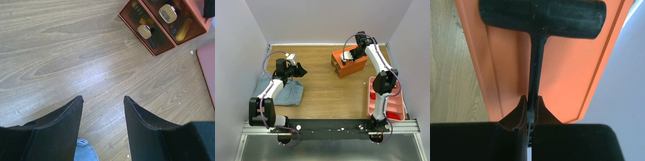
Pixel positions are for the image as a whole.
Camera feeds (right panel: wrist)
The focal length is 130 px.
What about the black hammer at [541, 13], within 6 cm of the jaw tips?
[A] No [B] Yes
[A] No
